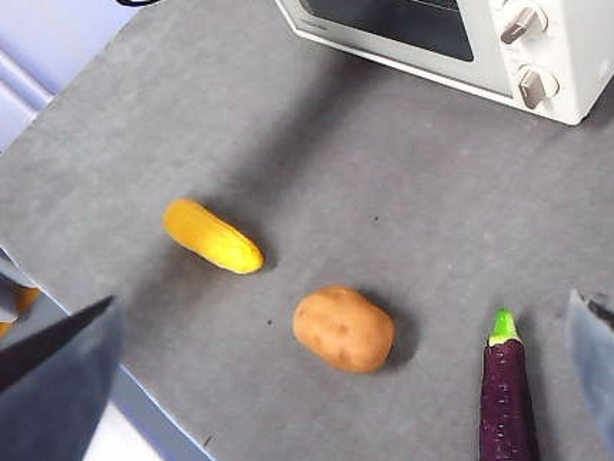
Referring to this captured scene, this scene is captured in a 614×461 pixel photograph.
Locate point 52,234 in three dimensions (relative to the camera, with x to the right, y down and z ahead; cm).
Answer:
(-30.1, 0.3, 79.6)

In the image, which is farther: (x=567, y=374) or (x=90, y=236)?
(x=90, y=236)

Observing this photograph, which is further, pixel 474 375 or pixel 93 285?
pixel 93 285

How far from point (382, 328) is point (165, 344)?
0.241 metres

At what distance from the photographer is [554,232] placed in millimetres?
537

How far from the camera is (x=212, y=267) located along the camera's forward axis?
0.674m

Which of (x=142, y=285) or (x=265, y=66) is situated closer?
(x=142, y=285)

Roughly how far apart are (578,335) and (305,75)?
0.661 meters

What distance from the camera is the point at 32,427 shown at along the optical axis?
0.101 meters

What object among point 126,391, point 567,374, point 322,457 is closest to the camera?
point 567,374

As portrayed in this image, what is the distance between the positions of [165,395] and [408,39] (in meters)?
0.408

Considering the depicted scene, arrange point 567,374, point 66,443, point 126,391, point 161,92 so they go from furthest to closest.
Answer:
point 161,92 → point 126,391 → point 567,374 → point 66,443

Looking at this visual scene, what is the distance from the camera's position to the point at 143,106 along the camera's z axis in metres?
0.847

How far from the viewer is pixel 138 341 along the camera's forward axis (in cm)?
66.8

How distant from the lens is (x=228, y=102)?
2.583 ft

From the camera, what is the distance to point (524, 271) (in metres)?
0.533

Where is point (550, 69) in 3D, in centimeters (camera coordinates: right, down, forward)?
(19.4, -12.9, 49.7)

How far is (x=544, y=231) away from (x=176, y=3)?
0.645 metres

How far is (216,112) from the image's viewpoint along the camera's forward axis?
2.579 ft

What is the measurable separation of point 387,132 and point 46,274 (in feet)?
1.378

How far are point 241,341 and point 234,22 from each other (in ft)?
1.491

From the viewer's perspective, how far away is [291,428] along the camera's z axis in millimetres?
557

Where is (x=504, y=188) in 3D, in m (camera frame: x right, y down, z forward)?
(0.180, -0.038, 0.577)
